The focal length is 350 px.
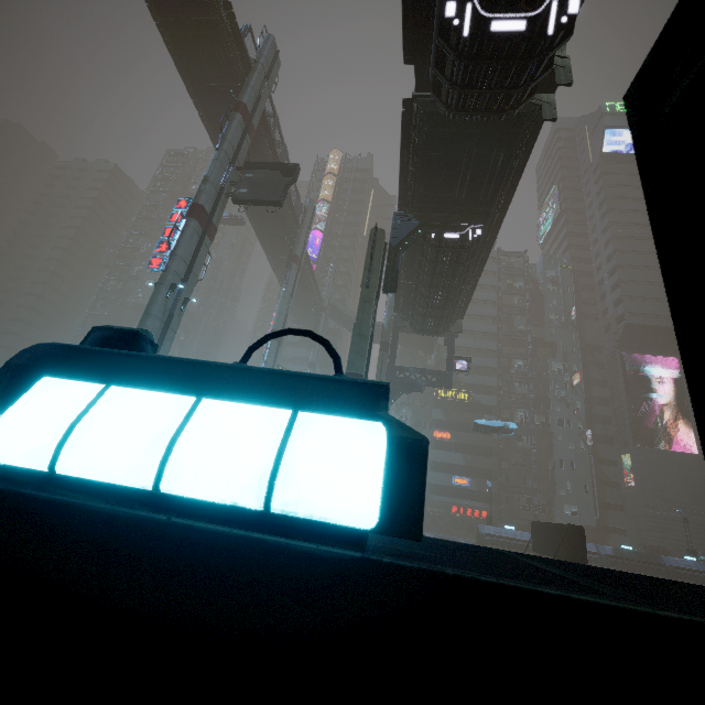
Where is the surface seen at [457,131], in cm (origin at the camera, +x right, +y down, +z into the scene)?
(446, -937, 1495)

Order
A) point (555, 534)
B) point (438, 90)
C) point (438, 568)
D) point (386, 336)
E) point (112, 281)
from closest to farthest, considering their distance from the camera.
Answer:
point (438, 568) < point (438, 90) < point (555, 534) < point (386, 336) < point (112, 281)

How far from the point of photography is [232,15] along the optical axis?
23109 millimetres

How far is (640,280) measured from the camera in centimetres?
5600

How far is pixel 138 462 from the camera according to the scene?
88 cm

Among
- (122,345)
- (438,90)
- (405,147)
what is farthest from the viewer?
(405,147)

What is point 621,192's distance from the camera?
6331 centimetres

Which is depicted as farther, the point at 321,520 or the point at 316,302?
the point at 316,302

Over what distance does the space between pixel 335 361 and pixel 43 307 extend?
98748mm

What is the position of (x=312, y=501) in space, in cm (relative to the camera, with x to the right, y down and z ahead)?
(-9, 34, 81)

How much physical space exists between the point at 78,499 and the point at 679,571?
51.4 metres

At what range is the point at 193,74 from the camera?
26.1 metres

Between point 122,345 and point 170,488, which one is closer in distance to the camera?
point 170,488

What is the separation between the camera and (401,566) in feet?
2.60

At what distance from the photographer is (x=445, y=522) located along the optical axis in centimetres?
4872

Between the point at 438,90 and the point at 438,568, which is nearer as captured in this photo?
the point at 438,568

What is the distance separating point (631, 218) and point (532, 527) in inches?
2399

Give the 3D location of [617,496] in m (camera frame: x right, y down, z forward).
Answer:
(37.23, 20.20, 49.53)

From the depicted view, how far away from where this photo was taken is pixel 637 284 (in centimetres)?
5597

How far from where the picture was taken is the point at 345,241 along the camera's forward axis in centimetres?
6869

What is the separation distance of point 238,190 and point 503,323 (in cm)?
5046

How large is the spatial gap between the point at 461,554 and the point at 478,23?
12.8 meters

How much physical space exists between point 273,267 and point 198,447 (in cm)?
4891
